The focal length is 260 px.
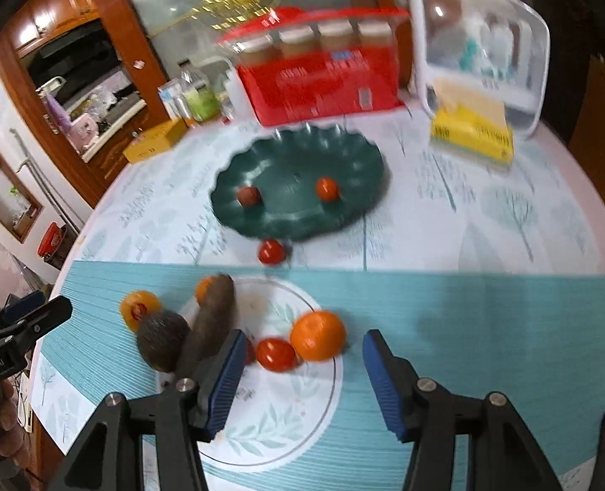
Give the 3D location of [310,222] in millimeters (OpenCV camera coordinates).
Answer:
(9, -27, 295)

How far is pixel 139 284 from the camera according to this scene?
0.315 meters

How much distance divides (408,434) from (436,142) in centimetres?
40.0

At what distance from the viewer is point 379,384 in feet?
0.276

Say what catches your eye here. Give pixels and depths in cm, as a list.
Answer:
- tomato (276, 354): 19.8 cm
- dark green scalloped plate (345, 155): 36.0 cm
- white plate (286, 418): 18.4 cm

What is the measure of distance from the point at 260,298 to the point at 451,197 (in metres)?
0.266

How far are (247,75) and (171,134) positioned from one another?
29.9cm

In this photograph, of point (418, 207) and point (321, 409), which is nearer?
point (321, 409)

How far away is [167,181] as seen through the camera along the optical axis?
1.523 feet

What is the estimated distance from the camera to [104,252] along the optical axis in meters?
0.391

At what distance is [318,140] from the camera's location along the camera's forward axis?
0.394m

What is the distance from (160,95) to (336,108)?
20.67 inches

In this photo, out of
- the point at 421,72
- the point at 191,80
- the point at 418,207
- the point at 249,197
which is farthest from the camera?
the point at 191,80

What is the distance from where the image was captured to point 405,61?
45.4 cm

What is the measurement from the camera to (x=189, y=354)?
183 mm

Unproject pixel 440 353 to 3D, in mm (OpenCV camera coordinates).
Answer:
(123, 93, 189)

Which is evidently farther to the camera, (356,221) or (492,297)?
(356,221)

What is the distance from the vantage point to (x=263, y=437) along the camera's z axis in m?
0.176
